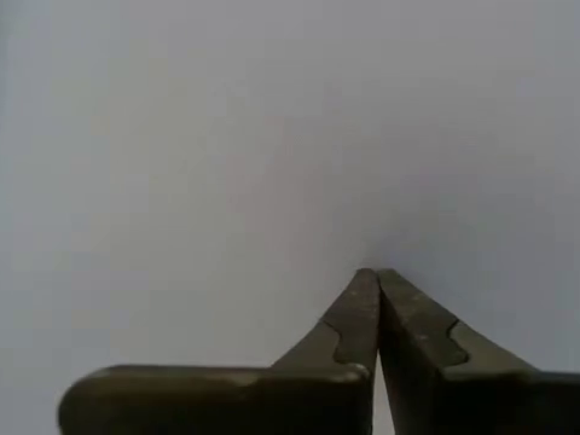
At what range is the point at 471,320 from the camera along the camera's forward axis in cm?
10.9

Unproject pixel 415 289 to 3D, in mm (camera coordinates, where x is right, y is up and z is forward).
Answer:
(29, -17, 87)

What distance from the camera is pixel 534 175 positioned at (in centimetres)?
10.0

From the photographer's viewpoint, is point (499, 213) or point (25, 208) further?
point (25, 208)

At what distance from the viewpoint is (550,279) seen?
103mm

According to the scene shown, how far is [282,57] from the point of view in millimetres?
112

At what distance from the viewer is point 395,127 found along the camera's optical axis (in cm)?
10.8

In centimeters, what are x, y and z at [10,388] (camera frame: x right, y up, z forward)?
(-10.1, -6.2, 15.0)

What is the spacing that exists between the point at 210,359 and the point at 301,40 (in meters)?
0.10

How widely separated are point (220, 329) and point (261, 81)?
78 millimetres

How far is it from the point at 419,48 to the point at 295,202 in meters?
0.06

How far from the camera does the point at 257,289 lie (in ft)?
0.40

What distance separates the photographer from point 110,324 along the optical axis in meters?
0.14

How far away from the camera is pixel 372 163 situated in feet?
0.36

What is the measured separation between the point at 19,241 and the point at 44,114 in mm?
44

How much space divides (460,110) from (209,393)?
97 millimetres

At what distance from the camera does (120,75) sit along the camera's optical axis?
12.5cm

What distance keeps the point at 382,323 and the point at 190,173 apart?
7.4cm

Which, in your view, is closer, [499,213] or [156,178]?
[499,213]

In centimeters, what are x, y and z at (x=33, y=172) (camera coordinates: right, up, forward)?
(-8.4, 1.5, 13.6)

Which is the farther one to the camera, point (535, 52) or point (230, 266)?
point (230, 266)
